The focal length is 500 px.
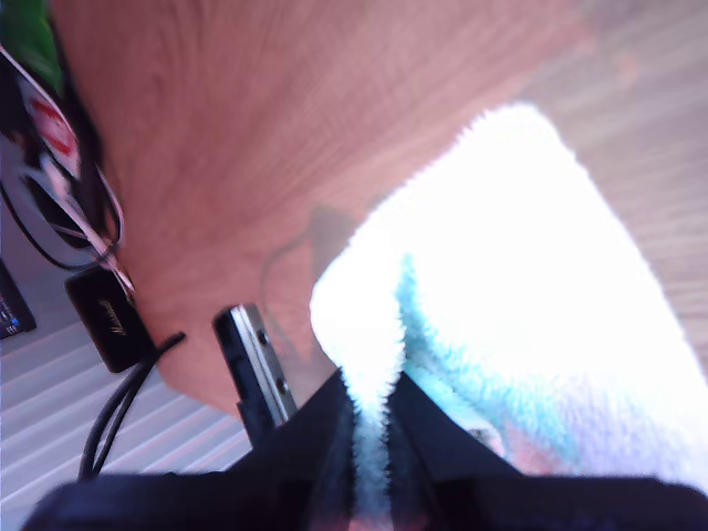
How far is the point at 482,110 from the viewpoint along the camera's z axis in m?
0.132

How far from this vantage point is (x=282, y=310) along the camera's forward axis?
307 mm

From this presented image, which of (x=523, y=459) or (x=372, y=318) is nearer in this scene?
(x=372, y=318)

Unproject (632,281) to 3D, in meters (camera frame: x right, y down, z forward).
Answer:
(0.063, 0.003, 0.118)

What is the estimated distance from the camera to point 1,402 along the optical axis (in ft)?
2.611

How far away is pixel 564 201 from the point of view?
121 millimetres

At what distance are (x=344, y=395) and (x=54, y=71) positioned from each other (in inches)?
19.70

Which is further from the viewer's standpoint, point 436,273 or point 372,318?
point 436,273

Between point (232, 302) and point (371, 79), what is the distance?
25.8 cm

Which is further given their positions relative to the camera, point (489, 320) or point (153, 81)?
point (153, 81)

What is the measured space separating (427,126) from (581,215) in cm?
5.3

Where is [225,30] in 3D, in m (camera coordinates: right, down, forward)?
(-0.060, -0.104, 0.221)

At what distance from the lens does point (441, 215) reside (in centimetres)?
14.8

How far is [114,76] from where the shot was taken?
37.3 centimetres

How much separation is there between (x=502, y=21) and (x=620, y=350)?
0.273ft

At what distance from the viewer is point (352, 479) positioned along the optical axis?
0.103 m

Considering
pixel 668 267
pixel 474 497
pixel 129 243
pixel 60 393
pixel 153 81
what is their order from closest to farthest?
pixel 474 497
pixel 668 267
pixel 153 81
pixel 129 243
pixel 60 393

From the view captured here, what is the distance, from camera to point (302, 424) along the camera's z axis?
94 mm

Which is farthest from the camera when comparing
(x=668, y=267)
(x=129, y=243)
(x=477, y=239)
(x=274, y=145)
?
(x=129, y=243)

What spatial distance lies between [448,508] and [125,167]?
0.469 m

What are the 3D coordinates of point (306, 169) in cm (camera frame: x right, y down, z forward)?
(-2.3, -4.2, 21.5)

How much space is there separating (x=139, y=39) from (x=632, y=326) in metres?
0.310

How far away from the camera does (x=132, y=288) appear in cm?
70.8
